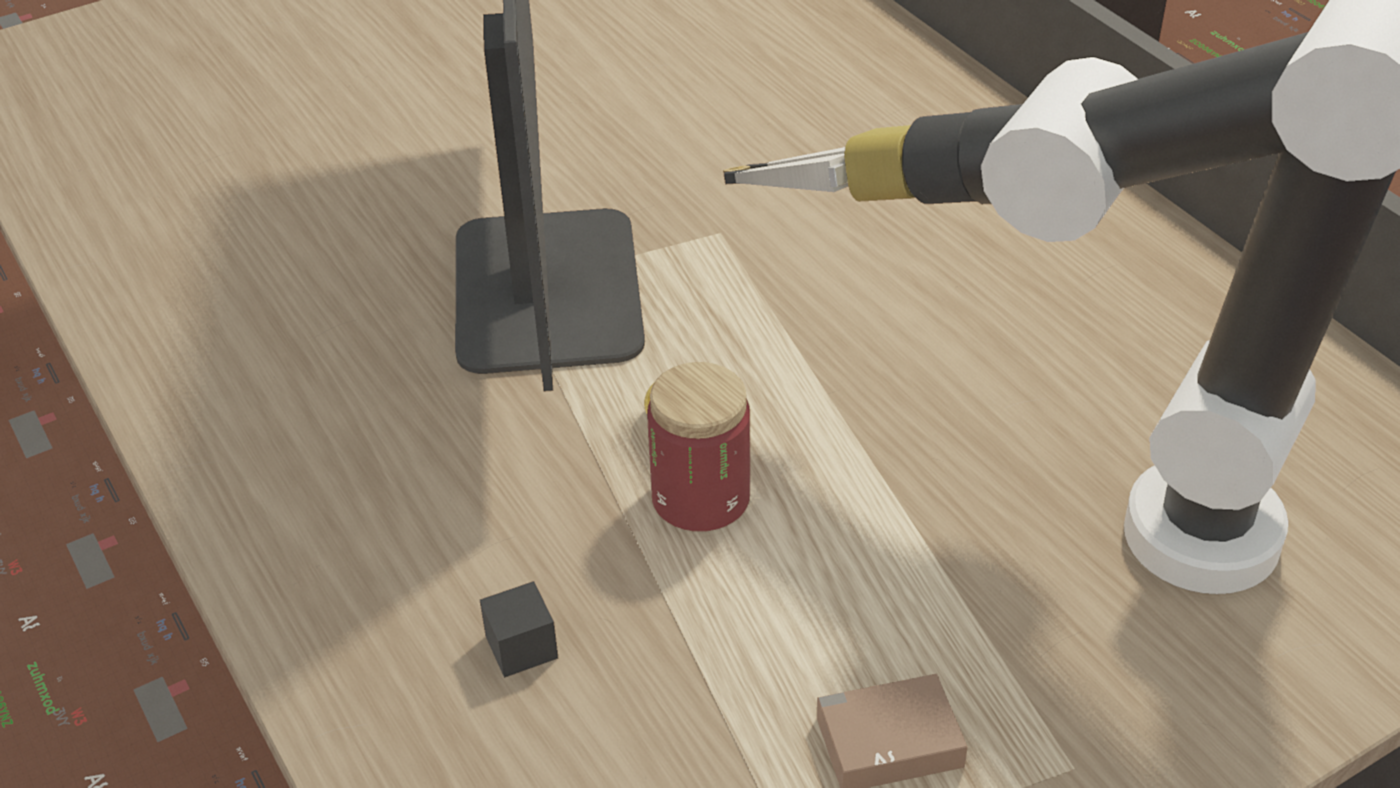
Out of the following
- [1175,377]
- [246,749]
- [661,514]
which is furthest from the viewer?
[246,749]

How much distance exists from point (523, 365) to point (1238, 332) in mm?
623

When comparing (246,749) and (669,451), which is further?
(246,749)

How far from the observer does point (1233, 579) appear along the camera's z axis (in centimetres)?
130.1

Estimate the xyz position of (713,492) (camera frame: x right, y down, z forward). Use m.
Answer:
(0.011, 0.077, 1.335)

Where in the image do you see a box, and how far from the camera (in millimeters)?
(891, 732), 1196 millimeters

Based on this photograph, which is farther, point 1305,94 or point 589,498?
point 589,498

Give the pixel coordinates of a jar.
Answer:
(699, 446)

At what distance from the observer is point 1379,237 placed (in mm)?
1463

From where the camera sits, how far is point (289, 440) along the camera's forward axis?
1459 millimetres

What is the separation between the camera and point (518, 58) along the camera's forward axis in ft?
3.742

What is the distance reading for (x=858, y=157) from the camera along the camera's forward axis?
1.278 metres

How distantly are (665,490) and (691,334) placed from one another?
24.0cm

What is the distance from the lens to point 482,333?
5.048 ft

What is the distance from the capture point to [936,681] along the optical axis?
1.227 metres

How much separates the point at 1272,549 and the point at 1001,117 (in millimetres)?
397

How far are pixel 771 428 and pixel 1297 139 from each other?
54.5 centimetres

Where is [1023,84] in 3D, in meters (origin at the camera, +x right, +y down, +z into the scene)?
(0.344, -0.329, 1.815)

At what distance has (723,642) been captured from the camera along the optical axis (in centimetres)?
128.9
